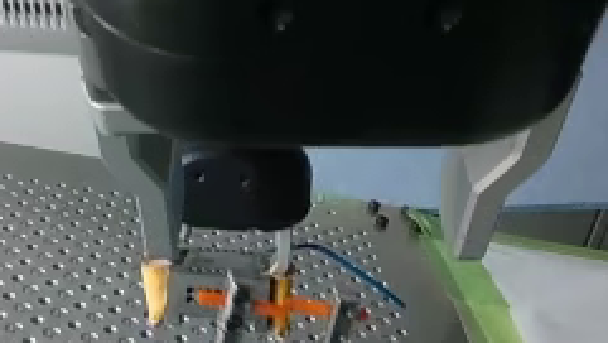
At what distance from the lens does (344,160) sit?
2.464ft

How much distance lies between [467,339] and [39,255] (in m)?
0.282

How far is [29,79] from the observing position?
1.056m

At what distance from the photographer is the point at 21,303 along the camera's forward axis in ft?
1.398

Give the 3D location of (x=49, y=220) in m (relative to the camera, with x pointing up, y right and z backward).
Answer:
(-0.034, -0.177, -0.523)

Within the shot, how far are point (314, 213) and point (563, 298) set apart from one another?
0.203 metres

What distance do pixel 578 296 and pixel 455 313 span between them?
13.4cm

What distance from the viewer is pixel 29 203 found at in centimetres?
54.0

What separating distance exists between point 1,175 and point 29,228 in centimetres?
8.9

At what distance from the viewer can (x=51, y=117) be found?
1.078 metres

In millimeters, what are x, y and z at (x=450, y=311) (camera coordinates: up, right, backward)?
(-97, 100, -531)

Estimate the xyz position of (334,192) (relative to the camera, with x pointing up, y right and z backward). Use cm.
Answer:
(-1.9, 2.7, -69.3)

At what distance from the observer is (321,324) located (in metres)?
0.478

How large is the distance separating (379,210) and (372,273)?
0.394ft

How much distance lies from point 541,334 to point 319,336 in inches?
6.69

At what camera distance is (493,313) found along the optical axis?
543 mm

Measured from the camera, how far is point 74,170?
61.0 cm

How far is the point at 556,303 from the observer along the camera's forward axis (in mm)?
584
